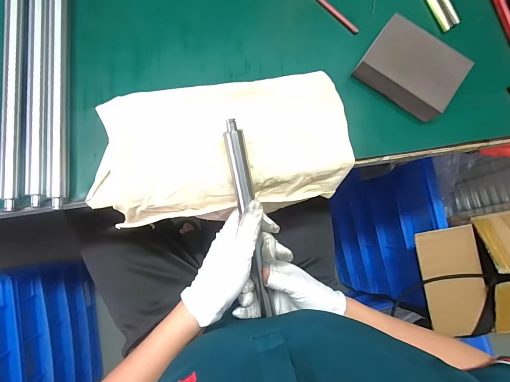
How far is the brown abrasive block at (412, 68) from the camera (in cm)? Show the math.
Edge pixels: (373, 41), (455, 95)
Physical size ~ 10.2 cm
Apparent size = sqrt((455 - 373)**2 + (95 - 41)**2) = 98 px
Focal length ~ 290 px
Distance from the camera = focal length * physical size / apparent size = 290 * 10.2 / 98 = 30.2 cm
